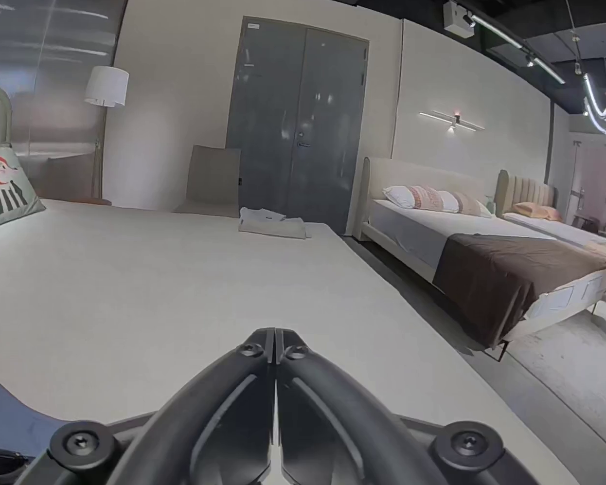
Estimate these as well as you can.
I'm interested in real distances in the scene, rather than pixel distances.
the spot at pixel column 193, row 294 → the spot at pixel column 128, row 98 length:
9ft
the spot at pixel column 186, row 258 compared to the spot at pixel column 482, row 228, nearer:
the spot at pixel column 186, row 258
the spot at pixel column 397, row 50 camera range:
9ft
